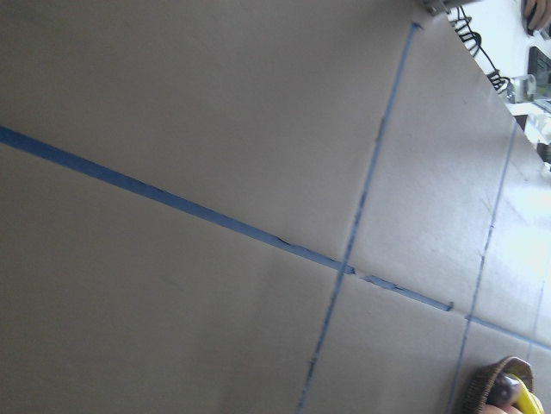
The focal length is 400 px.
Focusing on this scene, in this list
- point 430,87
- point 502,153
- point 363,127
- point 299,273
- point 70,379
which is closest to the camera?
point 70,379

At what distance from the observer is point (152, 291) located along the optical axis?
0.32 m

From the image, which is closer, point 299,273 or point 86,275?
point 86,275

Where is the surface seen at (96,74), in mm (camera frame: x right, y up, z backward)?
(-125, 94, -279)

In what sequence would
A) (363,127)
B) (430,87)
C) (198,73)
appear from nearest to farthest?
(198,73), (363,127), (430,87)

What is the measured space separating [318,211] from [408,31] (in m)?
0.28

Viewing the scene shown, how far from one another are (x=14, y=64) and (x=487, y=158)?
721mm

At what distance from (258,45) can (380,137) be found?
207 mm

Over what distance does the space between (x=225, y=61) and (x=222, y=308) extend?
217 millimetres

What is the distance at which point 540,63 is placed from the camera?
108.6 cm

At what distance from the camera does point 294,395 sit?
43.1 centimetres

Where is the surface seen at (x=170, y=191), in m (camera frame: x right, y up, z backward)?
(-0.084, 0.014, -0.321)

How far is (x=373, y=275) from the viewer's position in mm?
512

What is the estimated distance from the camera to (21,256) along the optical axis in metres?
0.26

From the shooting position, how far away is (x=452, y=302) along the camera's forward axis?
2.183ft

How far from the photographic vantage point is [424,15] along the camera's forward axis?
550 mm

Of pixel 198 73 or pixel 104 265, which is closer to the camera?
pixel 104 265

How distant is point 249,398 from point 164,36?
0.33 meters

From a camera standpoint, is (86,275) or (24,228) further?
(86,275)

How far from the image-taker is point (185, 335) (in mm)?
338

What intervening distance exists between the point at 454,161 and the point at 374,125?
0.22 metres

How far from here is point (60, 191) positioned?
268mm

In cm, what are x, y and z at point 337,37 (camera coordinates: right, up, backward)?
(6.8, 18.8, -43.9)
